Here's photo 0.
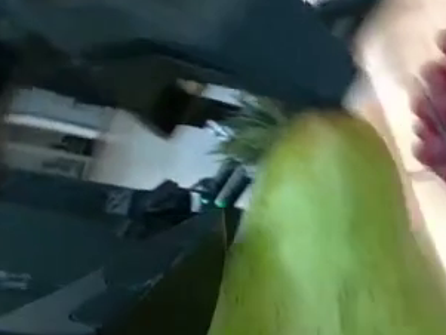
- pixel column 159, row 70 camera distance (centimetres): 15
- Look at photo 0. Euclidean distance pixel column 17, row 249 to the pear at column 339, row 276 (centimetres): 211
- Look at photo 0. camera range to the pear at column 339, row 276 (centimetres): 10
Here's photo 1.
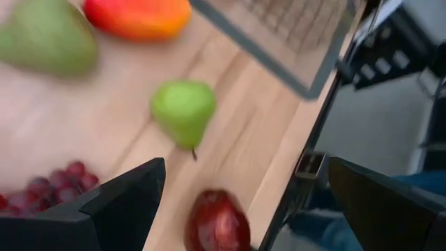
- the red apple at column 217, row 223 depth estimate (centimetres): 24
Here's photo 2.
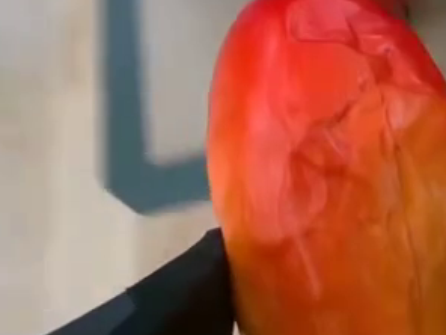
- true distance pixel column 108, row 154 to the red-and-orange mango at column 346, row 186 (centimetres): 21
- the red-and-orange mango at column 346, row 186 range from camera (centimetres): 8
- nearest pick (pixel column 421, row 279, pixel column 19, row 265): pixel column 421, row 279
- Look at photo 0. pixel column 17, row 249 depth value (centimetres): 203
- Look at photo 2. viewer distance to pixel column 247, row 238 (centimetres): 9
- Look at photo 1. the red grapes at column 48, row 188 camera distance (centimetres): 21
